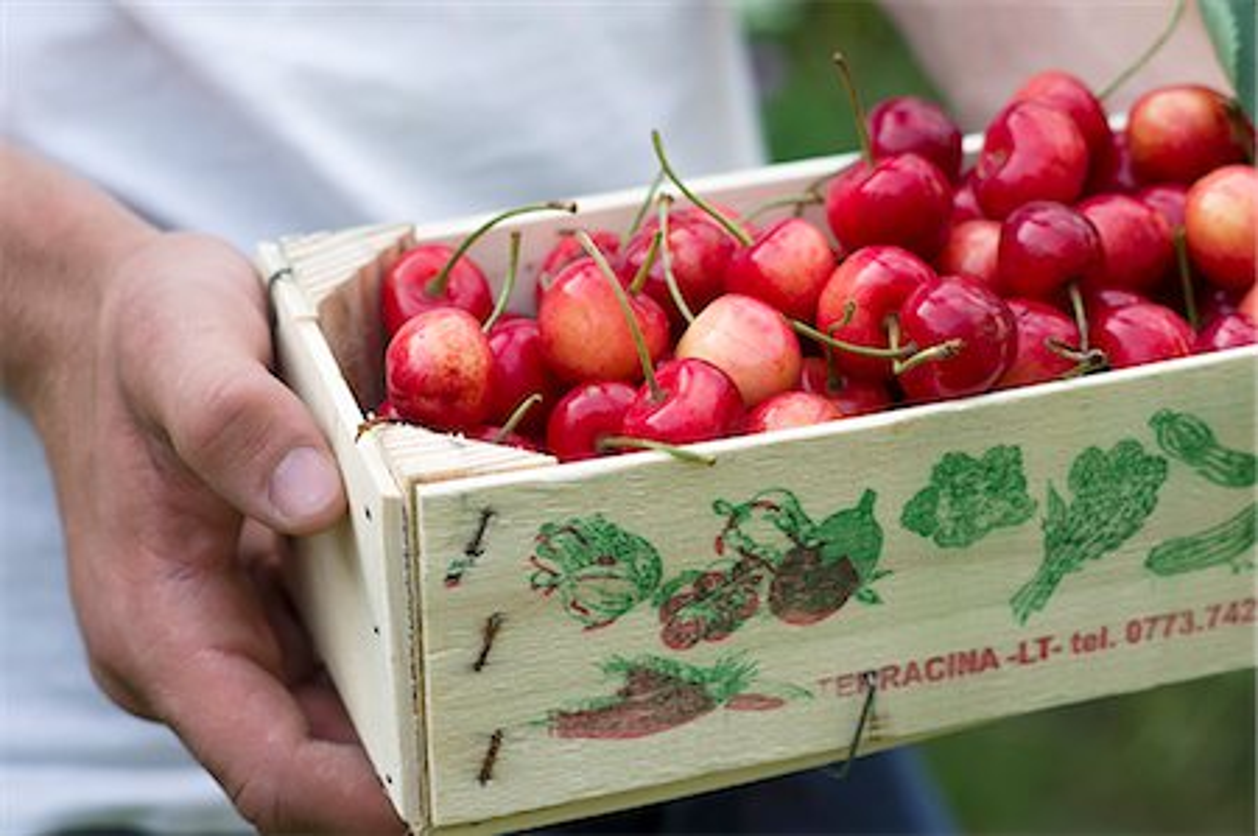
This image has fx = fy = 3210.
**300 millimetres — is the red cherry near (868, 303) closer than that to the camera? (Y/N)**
N

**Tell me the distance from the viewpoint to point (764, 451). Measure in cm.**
56.1 centimetres

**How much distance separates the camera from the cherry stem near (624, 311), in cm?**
59.8 centimetres

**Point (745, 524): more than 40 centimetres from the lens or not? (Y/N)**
Y

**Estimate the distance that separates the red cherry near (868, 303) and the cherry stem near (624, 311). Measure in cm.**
4.5 centimetres

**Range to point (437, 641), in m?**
0.557 metres

